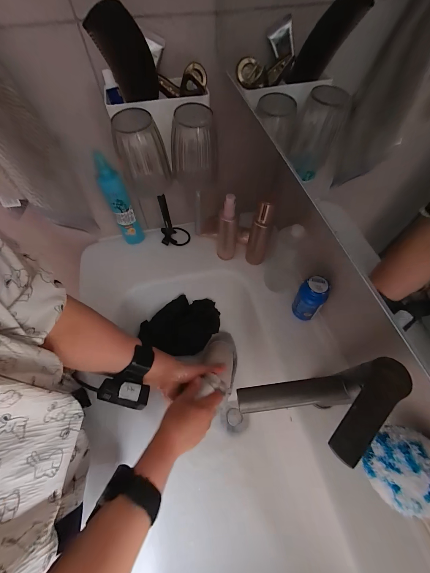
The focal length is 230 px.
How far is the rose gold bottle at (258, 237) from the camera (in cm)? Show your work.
Opposite edges: (267, 201), (252, 265)
True span ≈ 13.6 cm
Span in the image = √((267 − 252)² + (265 − 201)²) = 66 px
Distance from the camera = focal length × true span ÷ span in the image = 230 × 13.6 ÷ 66 = 47.4 cm
